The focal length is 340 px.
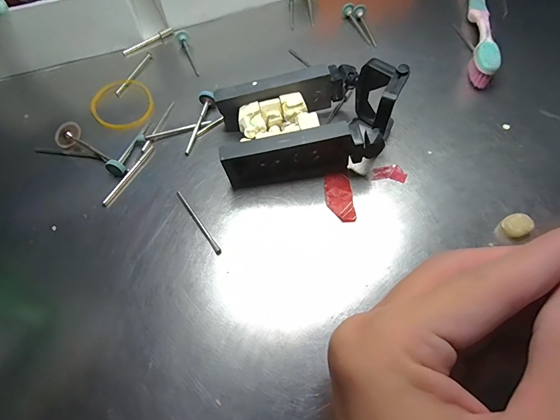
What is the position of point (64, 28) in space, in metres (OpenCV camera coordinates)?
(-0.146, -0.123, 0.229)

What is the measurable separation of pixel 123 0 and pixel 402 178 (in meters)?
0.220

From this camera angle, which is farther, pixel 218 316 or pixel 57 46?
pixel 218 316

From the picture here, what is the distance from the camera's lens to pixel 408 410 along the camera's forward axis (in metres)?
0.075

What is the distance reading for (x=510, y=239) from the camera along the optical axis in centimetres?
16.4

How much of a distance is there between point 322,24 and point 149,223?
0.245m

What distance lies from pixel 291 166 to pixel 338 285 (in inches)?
10.32

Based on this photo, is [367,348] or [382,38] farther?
[382,38]

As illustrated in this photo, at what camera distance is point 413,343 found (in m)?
0.082

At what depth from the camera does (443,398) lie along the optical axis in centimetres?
7.7

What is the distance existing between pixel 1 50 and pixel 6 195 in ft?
0.329

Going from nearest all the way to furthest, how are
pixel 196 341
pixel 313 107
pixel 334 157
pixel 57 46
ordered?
pixel 334 157 → pixel 313 107 → pixel 57 46 → pixel 196 341

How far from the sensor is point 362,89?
0.190 metres

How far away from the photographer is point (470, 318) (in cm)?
8.6

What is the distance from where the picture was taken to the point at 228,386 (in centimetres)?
29.7

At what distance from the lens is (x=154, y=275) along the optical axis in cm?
31.3

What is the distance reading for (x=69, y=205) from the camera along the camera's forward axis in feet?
0.931

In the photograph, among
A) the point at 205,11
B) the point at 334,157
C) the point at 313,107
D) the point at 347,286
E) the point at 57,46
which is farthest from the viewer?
the point at 347,286

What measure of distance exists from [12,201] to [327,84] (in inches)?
9.54

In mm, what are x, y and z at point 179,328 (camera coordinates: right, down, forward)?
(-90, 107, 303)

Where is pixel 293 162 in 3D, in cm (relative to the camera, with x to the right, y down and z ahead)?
(0.7, -2.5, 17.6)
